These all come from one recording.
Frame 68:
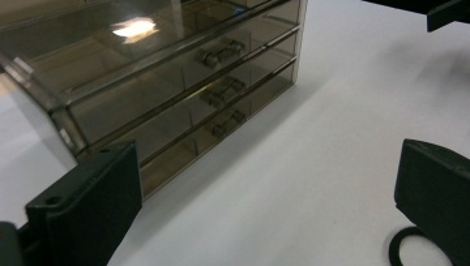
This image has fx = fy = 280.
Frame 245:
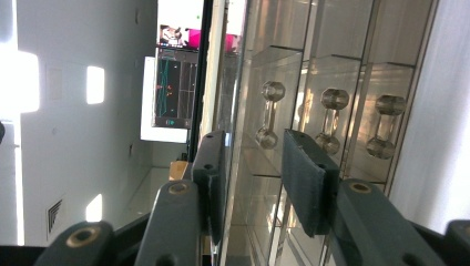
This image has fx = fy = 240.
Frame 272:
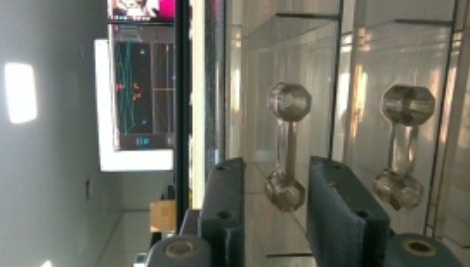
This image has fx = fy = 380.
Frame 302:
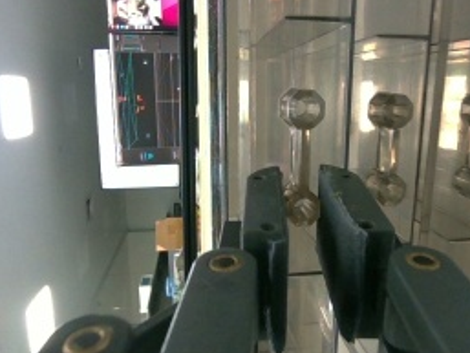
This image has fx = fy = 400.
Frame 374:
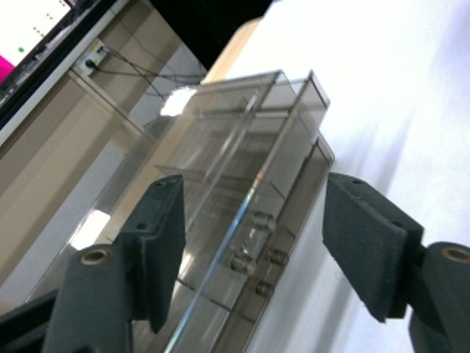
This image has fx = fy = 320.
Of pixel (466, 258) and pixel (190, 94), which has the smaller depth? It's pixel (466, 258).
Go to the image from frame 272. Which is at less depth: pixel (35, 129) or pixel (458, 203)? Pixel (458, 203) is the nearer one.
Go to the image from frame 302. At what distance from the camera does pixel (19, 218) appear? 292.0 centimeters from the camera.
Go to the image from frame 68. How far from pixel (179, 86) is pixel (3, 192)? That's roughly 17.0 centimeters.
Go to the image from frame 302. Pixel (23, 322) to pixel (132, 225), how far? roughly 125.8 centimeters
